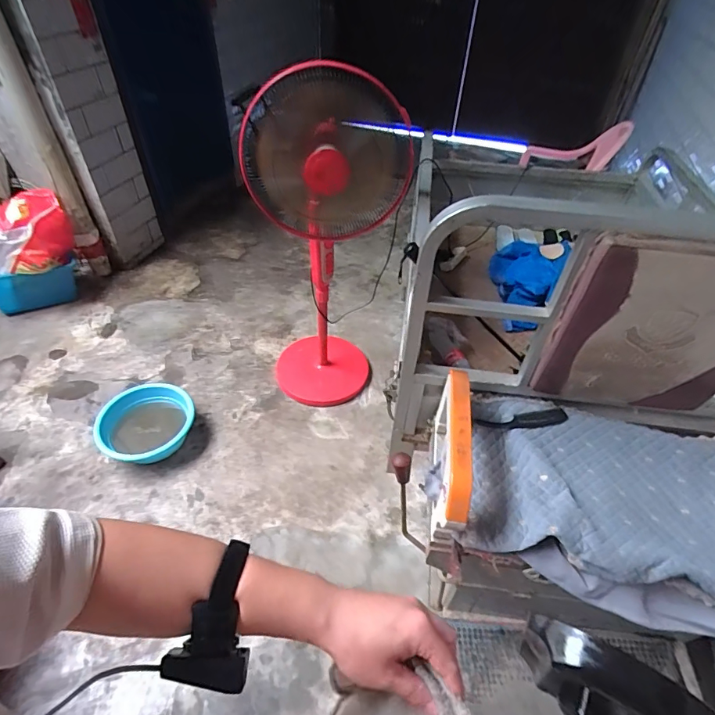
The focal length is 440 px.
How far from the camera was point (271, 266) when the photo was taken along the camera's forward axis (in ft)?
9.292

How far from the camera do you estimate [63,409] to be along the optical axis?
6.237 feet

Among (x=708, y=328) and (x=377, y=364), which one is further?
(x=377, y=364)

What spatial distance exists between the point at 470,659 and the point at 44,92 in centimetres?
275.4

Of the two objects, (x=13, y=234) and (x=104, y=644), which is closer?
(x=104, y=644)

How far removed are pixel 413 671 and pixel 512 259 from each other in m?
1.623

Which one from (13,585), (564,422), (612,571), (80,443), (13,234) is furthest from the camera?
(13,234)

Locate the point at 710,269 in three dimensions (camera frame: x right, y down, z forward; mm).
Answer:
(572, -142, 708)

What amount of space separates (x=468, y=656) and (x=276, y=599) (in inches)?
36.96

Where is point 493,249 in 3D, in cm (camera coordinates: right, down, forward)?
(61.4, -49.0, 197.8)

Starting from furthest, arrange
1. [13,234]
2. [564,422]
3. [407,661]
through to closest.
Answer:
[13,234]
[564,422]
[407,661]

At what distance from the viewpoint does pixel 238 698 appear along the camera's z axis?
1185mm

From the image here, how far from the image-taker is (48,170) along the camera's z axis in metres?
2.233

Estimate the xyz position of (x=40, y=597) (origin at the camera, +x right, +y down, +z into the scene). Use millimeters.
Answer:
(-226, 171, 311)

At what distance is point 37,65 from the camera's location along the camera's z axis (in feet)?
6.537

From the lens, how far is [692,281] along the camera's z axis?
0.728 metres

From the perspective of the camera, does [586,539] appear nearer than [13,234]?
Yes

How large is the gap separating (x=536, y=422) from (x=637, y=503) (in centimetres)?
24.9

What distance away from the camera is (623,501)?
904mm

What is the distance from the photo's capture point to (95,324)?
7.684 ft

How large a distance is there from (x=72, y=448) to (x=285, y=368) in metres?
0.928

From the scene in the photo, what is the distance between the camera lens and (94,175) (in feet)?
7.548

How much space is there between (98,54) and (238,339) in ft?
5.164
